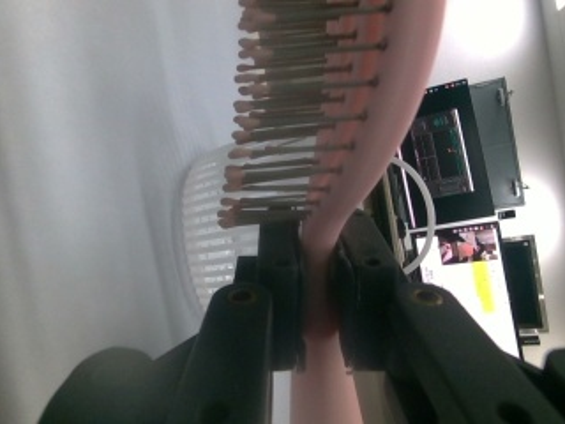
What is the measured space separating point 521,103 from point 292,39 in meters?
4.44

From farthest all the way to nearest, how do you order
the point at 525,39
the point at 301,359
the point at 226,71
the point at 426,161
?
the point at 525,39 > the point at 426,161 > the point at 226,71 > the point at 301,359

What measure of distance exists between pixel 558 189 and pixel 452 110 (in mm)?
2794

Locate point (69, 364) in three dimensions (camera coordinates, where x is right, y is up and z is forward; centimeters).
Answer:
(-8.0, -5.7, 14.2)

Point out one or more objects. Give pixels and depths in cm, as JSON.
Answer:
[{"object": "bristles", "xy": [293, 133], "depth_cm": 8.2}, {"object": "basket", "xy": [209, 230], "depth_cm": 21.3}]

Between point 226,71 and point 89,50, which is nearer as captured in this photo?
point 89,50

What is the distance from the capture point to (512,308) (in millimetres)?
1564

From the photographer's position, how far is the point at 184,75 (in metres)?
0.26

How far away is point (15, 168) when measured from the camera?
0.13 meters

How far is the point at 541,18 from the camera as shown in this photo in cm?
362.6

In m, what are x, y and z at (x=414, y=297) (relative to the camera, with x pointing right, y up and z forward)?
(0.024, -0.016, 0.070)

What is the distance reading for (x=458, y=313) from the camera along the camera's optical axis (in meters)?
0.07

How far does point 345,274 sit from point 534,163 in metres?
4.40

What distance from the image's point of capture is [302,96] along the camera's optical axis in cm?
7.8

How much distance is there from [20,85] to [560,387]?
7.02 inches

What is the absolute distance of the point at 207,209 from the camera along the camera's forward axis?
0.21 metres

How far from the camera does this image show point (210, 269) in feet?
0.70

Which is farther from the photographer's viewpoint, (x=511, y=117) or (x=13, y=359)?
(x=511, y=117)
